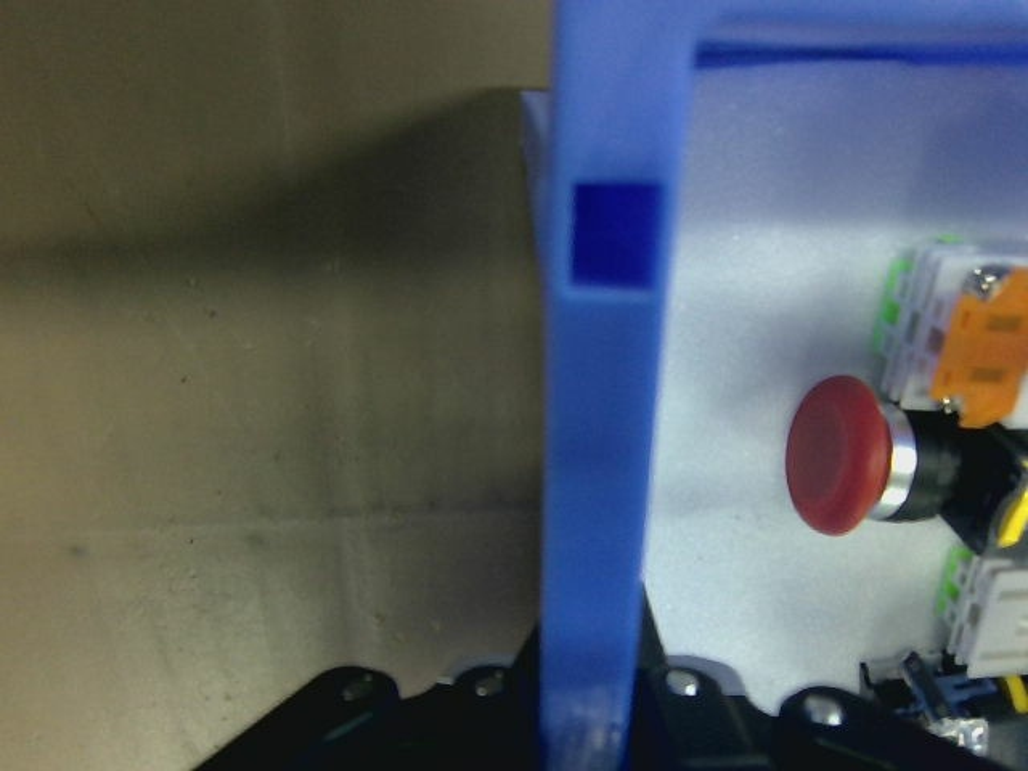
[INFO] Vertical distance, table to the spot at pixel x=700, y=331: 4.4cm
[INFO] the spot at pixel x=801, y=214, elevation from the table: 5.1cm
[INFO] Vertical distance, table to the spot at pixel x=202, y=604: 0.0cm
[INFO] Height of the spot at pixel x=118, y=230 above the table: 0.0cm
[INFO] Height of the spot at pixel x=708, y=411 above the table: 4.7cm
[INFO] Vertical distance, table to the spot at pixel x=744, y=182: 4.9cm
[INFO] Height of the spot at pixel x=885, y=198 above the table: 5.3cm
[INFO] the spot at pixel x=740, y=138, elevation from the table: 4.9cm
